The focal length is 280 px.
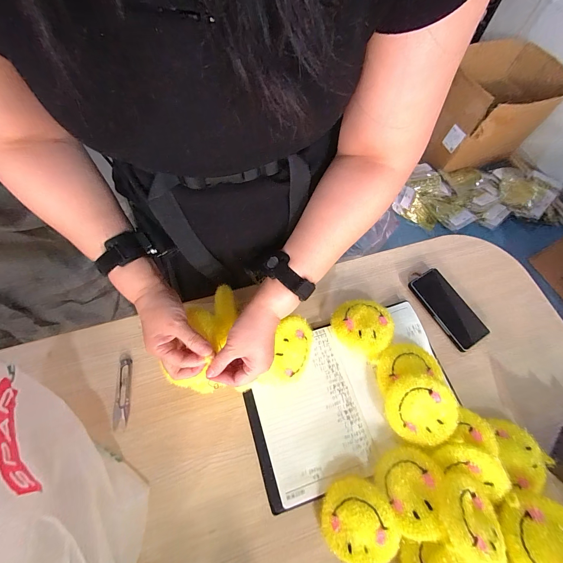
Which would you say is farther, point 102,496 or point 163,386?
point 163,386

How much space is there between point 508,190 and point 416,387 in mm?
1649

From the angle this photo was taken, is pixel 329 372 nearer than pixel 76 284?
Yes

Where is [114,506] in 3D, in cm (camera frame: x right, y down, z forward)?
(-23.1, 31.2, 39.2)

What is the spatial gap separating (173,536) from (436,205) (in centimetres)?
169.6

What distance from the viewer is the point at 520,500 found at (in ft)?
1.36

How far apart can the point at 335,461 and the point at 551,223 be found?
5.927ft

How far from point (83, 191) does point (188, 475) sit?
0.45 metres

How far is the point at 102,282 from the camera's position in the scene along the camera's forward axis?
88.5cm

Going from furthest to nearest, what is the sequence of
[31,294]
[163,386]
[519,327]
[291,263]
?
[31,294] > [519,327] > [163,386] > [291,263]

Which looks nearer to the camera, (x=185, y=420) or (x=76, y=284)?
(x=185, y=420)

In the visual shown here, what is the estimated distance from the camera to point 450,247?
2.098ft

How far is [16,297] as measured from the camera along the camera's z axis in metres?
0.76

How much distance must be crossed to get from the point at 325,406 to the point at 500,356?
35.9 cm

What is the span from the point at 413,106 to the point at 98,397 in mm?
620

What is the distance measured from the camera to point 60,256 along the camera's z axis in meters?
0.75

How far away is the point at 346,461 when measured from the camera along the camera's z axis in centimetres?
46.1

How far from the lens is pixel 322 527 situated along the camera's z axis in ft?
1.40

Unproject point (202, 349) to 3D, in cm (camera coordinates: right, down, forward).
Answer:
(-10.0, 8.5, 35.6)

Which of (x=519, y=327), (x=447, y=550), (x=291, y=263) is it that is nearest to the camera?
(x=291, y=263)

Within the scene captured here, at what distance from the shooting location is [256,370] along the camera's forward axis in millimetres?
355

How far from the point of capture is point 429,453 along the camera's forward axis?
1.456ft

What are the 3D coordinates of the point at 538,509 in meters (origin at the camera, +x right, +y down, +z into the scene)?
(0.366, 0.324, 0.404)
